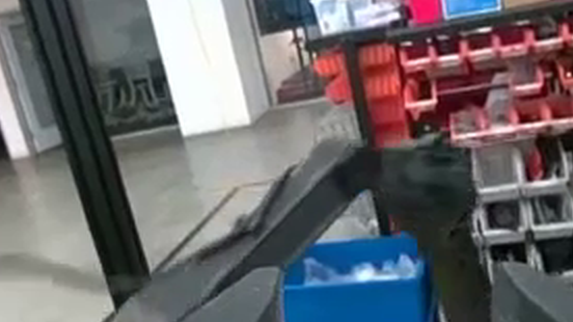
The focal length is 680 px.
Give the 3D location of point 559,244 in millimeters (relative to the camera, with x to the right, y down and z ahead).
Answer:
(921, 281, 2203)

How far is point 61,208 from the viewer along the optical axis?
486.0 cm

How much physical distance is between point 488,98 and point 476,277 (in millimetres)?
1811

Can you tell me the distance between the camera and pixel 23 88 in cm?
560.4

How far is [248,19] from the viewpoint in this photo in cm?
552.7

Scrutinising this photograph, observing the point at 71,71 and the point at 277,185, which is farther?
the point at 71,71

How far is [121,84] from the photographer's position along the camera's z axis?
5738 mm

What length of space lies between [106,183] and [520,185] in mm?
1797

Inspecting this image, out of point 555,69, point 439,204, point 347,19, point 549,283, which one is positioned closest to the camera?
point 549,283

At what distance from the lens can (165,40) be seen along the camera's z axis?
18.335 feet

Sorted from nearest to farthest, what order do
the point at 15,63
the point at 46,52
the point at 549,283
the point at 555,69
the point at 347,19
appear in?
1. the point at 549,283
2. the point at 46,52
3. the point at 555,69
4. the point at 347,19
5. the point at 15,63

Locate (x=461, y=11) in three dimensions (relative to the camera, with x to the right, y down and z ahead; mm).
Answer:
(563, -476, 2125)

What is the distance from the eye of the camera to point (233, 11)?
551.1cm

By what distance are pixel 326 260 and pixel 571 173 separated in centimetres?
99.8

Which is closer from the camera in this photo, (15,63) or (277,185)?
(277,185)

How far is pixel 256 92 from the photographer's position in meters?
5.620

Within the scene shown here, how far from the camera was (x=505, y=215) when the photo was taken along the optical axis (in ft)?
7.409

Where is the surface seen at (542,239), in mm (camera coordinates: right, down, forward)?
(863, 266, 2200)

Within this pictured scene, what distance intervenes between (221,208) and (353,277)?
202.1 centimetres

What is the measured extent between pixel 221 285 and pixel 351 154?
14.1 cm

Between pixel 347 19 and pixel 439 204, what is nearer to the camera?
pixel 439 204

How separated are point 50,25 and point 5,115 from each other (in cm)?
540.1

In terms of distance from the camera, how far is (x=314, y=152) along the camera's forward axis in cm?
51.3
